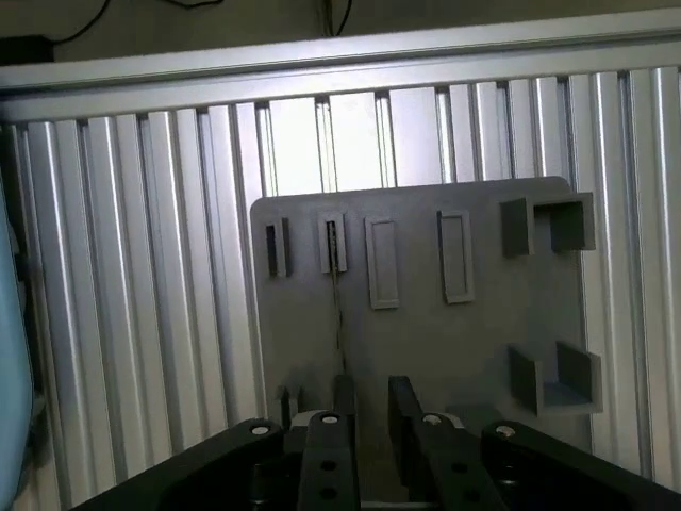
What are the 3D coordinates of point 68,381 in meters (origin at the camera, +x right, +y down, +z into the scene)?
(-0.184, 0.082, 0.282)

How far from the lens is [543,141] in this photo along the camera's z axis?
0.906 ft

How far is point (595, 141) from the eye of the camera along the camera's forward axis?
0.910 ft

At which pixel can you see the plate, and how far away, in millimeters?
(426, 341), 271 millimeters

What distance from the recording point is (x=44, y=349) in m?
0.282

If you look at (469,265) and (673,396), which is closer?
(469,265)

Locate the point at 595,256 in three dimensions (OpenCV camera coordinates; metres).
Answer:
(0.171, -0.003, 0.278)

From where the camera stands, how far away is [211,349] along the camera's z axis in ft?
0.921

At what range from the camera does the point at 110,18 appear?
1105 mm

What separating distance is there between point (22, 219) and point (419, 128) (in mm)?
272

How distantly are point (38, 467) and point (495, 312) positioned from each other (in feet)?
1.068

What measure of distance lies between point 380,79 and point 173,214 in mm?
163

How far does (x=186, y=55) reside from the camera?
0.893ft

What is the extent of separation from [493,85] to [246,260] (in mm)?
200

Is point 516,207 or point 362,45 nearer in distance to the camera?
point 516,207

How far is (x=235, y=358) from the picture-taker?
11.07 inches

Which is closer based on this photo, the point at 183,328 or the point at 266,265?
the point at 266,265

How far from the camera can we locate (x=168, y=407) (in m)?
0.282
